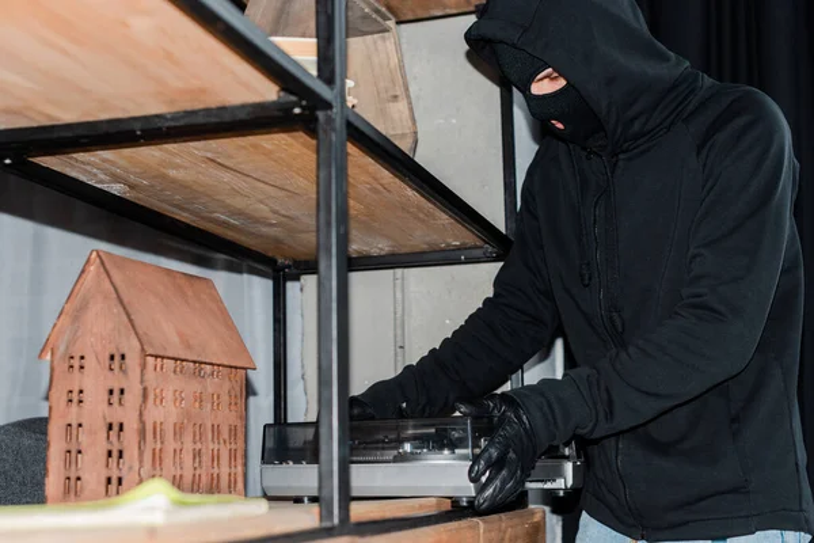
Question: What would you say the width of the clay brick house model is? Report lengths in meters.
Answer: 0.24 m

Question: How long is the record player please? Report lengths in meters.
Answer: close to 0.44 m

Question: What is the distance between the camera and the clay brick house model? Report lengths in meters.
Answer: The clay brick house model sits about 1.79 m away.

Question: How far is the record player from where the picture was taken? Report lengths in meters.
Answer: That's 2.06 m.

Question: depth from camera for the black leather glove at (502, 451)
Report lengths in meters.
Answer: The black leather glove at (502, 451) sits about 1.99 m away.

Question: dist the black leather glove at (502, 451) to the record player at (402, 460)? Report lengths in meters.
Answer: Approximately 0.15 m.

